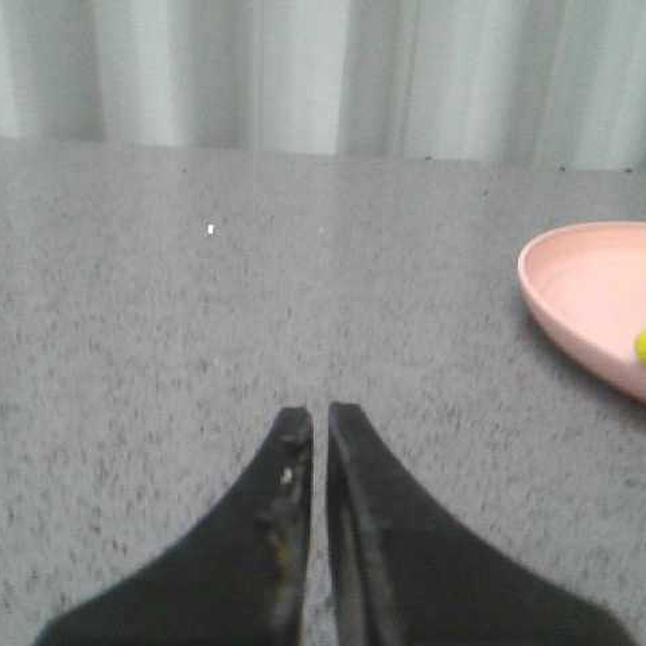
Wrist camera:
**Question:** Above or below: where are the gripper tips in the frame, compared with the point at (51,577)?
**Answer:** above

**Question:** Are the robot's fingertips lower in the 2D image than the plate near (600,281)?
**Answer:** yes

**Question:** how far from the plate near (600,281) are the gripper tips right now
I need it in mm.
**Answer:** 313 mm

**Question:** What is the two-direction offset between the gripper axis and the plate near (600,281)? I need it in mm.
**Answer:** right: 165 mm, down: 54 mm

